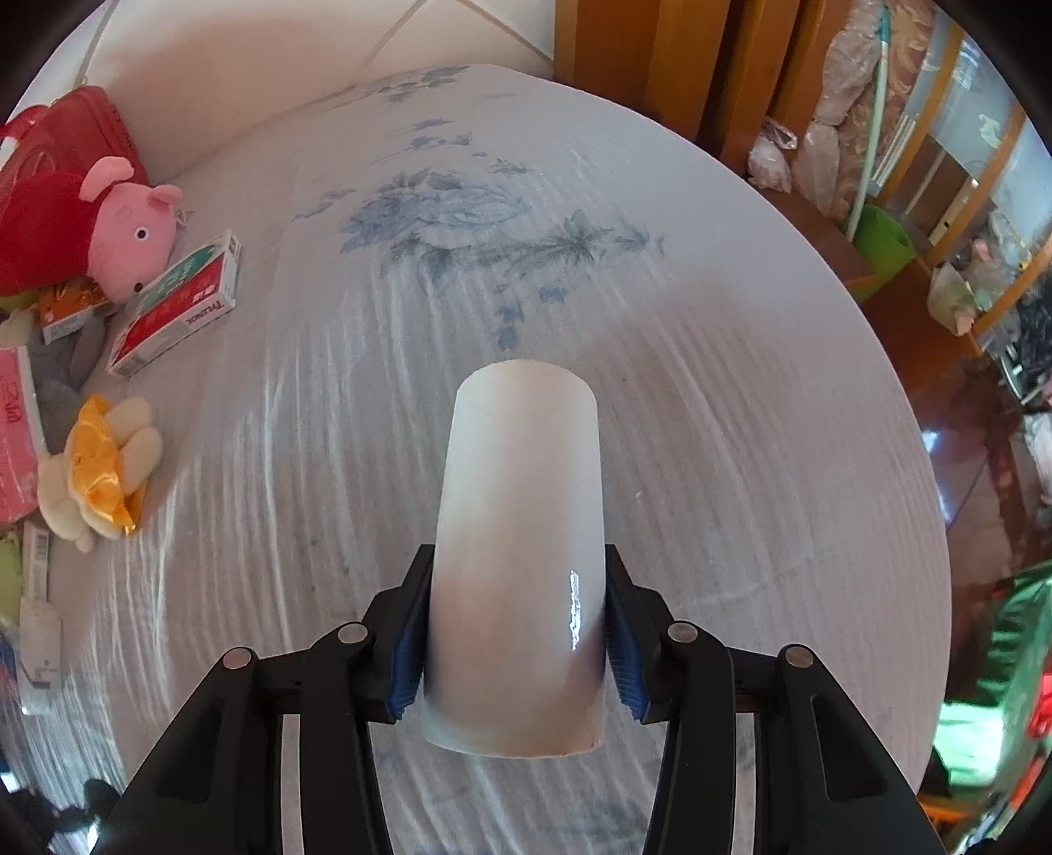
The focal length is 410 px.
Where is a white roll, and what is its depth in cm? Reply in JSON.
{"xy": [520, 560], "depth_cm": 8.9}
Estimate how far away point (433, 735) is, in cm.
7.5
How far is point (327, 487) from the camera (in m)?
0.147
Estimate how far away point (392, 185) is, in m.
0.220
